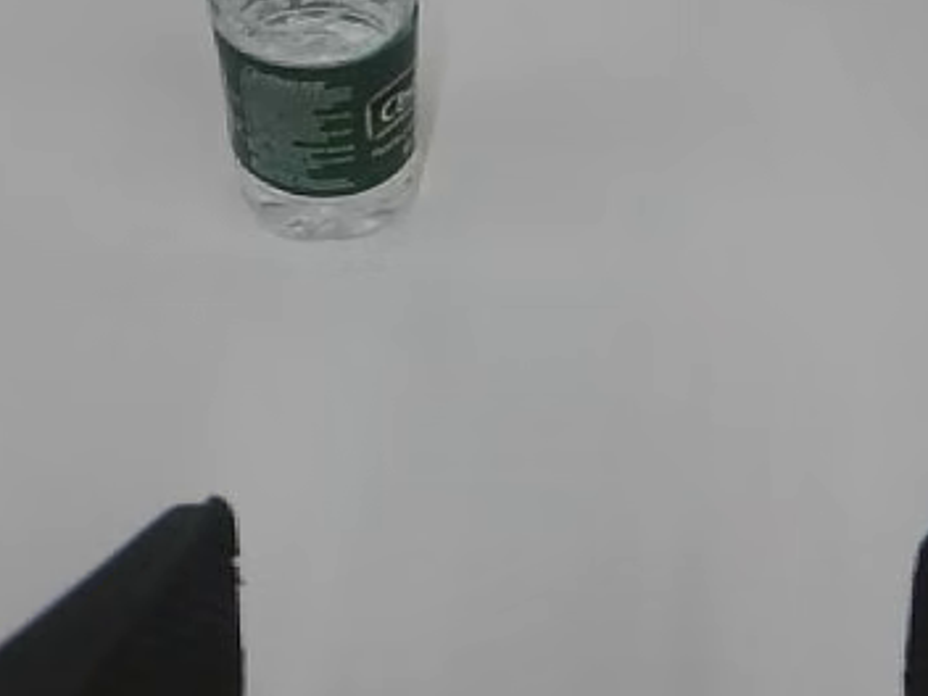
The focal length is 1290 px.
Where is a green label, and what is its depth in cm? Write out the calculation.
Pixel: (317, 130)
Edges: (229, 118), (415, 100)
Size in the image = sqrt((415 - 229)^2 + (118 - 100)^2) = 187 px
Real size ≈ 5.5 cm
Depth = focal length * real size / size in the image = 1290 * 5.5 / 187 = 37.9 cm
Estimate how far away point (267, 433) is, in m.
0.38
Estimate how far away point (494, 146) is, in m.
0.46
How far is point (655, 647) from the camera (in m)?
0.35
